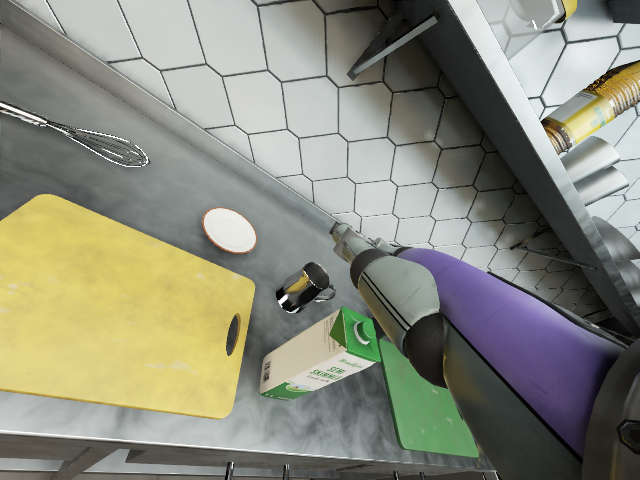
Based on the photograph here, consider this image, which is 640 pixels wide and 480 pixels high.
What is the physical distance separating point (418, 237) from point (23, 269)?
105.6cm

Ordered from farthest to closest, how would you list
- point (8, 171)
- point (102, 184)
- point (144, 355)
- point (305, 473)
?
point (305, 473) > point (102, 184) > point (8, 171) > point (144, 355)

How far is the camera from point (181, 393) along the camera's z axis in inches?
14.08

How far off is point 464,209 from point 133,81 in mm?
1087

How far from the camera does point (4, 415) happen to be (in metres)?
0.258

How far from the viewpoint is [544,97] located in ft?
2.251

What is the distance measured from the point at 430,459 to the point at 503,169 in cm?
87.0

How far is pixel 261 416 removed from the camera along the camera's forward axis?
0.420 meters

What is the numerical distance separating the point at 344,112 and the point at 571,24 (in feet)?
1.798

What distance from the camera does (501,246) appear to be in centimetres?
108.2

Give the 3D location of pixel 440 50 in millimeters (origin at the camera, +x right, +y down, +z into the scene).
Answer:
(252, -396, 525)

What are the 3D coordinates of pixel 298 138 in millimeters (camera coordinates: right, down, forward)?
(-63, -299, 739)

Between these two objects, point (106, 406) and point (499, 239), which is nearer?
point (106, 406)

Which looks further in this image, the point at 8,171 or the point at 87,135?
the point at 87,135

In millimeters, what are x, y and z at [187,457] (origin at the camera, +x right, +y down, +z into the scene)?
(-208, 341, 393)

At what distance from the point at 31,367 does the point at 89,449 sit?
0.239 metres

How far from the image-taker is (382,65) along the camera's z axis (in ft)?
2.043

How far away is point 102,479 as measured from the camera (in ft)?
2.736

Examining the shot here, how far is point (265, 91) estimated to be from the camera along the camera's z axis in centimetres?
65.2

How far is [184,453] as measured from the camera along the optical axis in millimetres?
368

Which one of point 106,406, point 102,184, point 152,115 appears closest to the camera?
point 106,406

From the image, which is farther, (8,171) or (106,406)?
(8,171)

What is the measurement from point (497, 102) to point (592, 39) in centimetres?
41.6
